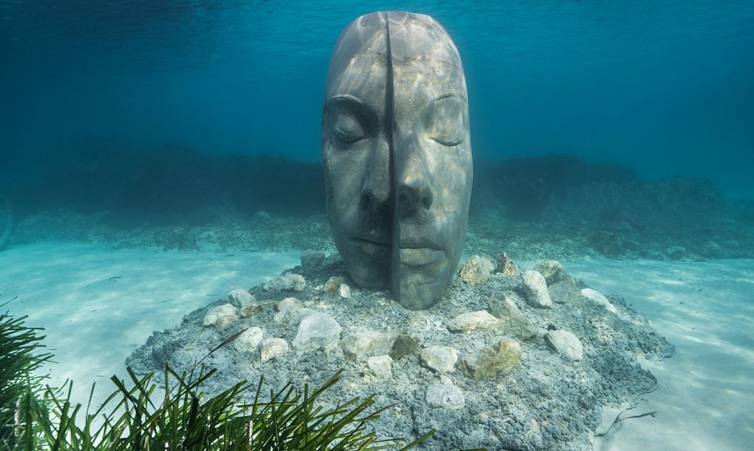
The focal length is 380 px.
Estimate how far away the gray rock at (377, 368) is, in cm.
327.5
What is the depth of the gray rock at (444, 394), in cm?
293.4
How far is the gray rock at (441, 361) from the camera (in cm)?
335.9
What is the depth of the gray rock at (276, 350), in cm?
357.4
